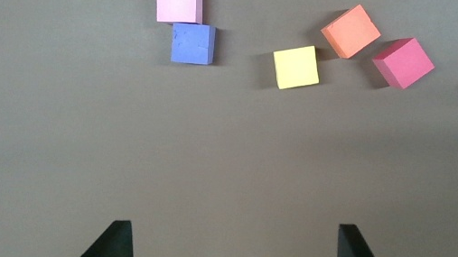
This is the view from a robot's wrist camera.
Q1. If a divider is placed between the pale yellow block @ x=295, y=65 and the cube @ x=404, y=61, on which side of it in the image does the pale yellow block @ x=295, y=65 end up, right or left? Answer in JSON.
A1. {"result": "left"}

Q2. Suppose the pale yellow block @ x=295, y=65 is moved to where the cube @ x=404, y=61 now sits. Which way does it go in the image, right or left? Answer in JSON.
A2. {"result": "right"}

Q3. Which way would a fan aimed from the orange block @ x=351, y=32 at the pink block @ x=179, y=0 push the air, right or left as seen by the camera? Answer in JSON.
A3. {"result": "left"}

